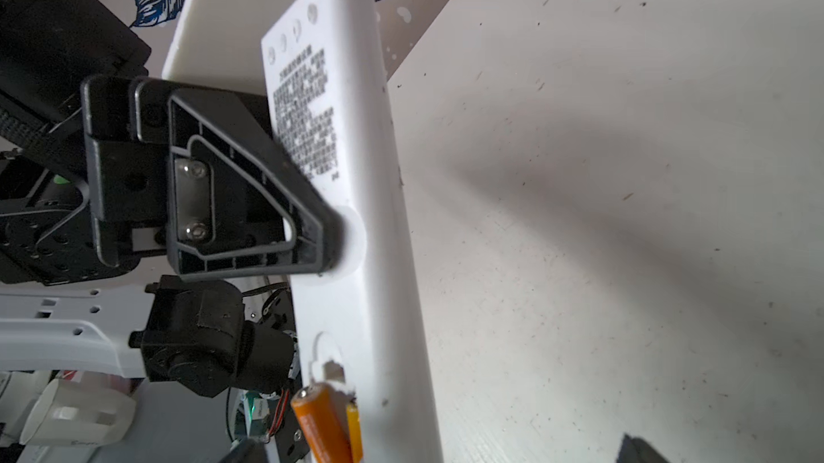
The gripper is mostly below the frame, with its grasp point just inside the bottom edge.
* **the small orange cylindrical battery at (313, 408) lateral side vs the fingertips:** left
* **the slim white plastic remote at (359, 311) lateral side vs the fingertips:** left
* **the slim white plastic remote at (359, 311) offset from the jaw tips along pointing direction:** 2.4 cm
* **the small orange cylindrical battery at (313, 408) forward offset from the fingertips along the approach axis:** 1.9 cm
